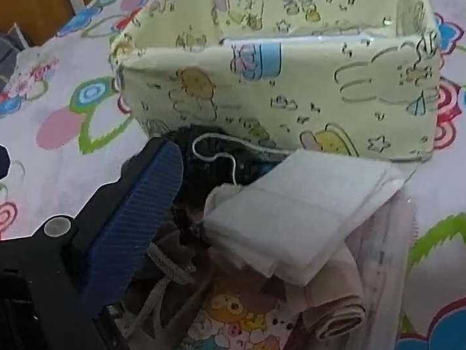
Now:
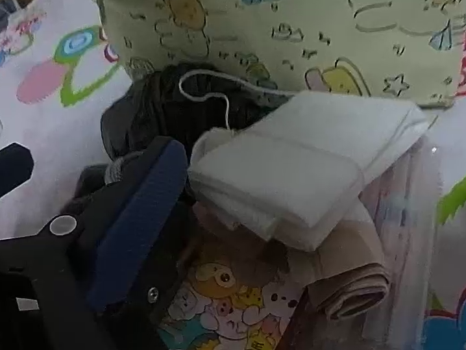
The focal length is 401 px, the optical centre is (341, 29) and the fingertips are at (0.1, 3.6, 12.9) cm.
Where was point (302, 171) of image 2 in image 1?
[297, 221]
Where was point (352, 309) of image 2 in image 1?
[335, 331]
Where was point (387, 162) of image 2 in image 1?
[367, 212]
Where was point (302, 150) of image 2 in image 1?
[296, 204]
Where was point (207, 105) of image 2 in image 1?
[216, 164]
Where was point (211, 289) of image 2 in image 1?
[224, 316]
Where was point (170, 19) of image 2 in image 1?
[182, 90]
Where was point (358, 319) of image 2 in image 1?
[342, 339]
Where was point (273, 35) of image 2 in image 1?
[272, 104]
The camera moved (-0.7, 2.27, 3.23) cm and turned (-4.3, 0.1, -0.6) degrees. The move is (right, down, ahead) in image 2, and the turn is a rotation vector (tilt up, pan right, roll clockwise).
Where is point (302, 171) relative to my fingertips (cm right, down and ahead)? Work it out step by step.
Same point in image 1: (297, 221)
Lens distortion: too large to triangulate
Estimated depth ≈ 13.6 cm
Right of the camera ≈ -1.4 cm
Down from the camera ≈ 5.1 cm
Offset = (right, down, depth) - fingertips = (-1.4, 5.1, 13.6) - (0.1, 3.6, 12.9) = (-1.5, 1.5, 0.7) cm
Is that point where the fingertips would close? maybe
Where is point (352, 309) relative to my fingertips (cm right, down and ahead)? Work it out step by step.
Same point in image 1: (335, 331)
Lens distortion: too large to triangulate
Estimated depth ≈ 11.0 cm
Right of the camera ≈ 0.4 cm
Down from the camera ≈ 9.4 cm
Offset = (right, down, depth) - fingertips = (0.4, 9.4, 11.0) - (0.1, 3.6, 12.9) = (0.3, 5.8, -1.9) cm
Is that point where the fingertips would close? no
